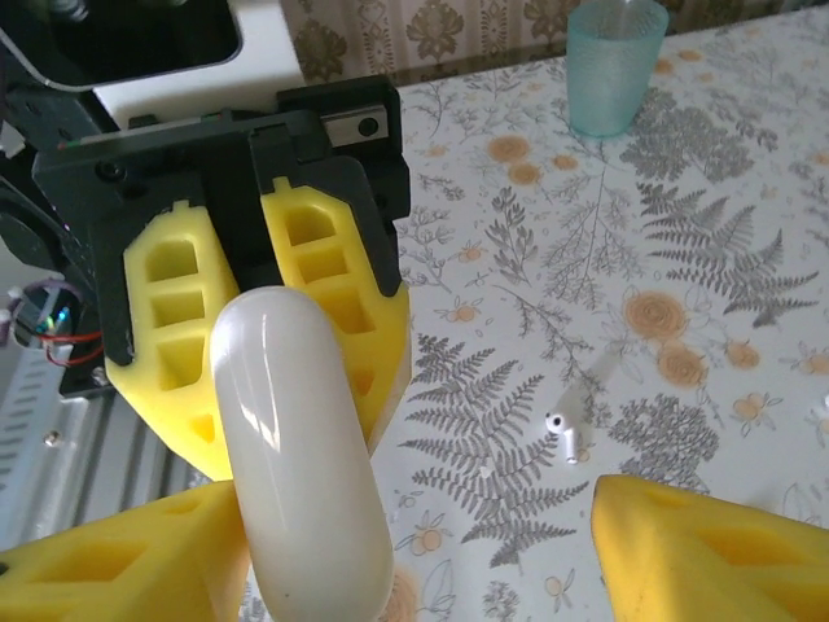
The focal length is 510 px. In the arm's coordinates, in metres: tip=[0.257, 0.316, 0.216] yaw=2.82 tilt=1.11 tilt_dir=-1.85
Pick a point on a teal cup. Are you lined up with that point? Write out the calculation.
Teal cup: pixel (615, 58)
Going straight down, the gripper lands: below the picture
Gap right in the picture ~ 0.150 m
Gap up in the picture ~ 0.366 m
Picture right, in the arm's axes = (cos(yaw), sin(yaw)) = (cos(2.82), sin(2.82)) = (-0.949, 0.316)
Picture up, in the arm's axes = (-sin(yaw), cos(yaw)) = (-0.316, -0.949)
Move = gap right * picture right + gap up * picture up = 0.150 * (-0.949, 0.316) + 0.366 * (-0.316, -0.949) = (-0.258, -0.300) m
Goal = tip + move = (0.257, 0.316) + (-0.258, -0.300) = (-0.001, 0.016) m
Length of the move = sqrt((-0.258)**2 + (-0.300)**2) = 0.396 m
Lined up (within 0.02 m)? 0.396 >= 0.02, so no
